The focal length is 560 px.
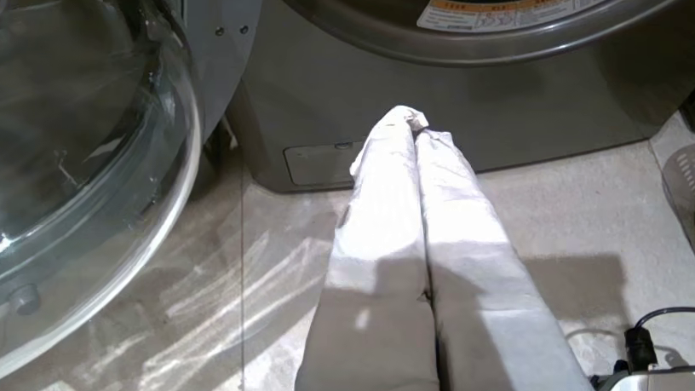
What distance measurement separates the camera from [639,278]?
81.8 cm

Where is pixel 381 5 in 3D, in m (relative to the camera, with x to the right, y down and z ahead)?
(0.038, -0.204, 0.590)

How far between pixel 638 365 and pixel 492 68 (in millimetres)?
359

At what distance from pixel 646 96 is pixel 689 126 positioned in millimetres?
209

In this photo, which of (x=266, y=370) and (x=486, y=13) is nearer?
(x=486, y=13)

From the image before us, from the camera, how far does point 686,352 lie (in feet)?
2.515

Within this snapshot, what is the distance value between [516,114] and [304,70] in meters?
0.311

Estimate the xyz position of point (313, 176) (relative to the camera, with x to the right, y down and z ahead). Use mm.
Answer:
(-49, -28, 854)

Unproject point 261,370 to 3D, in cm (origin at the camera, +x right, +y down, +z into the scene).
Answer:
(-11.9, 24.7, 79.9)

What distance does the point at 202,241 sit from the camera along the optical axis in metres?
0.887

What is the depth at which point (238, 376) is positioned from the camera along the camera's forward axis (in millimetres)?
796

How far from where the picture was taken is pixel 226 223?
2.947ft

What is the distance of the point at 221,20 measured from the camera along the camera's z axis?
17.35 inches

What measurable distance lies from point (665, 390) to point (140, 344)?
672mm

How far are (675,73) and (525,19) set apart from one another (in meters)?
0.267

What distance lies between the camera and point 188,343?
0.820 m

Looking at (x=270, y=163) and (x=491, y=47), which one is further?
(x=270, y=163)

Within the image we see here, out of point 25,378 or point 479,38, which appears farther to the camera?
point 25,378

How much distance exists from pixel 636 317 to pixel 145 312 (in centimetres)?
71.9

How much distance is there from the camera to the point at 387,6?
1.939 feet

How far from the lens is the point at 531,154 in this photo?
870 mm
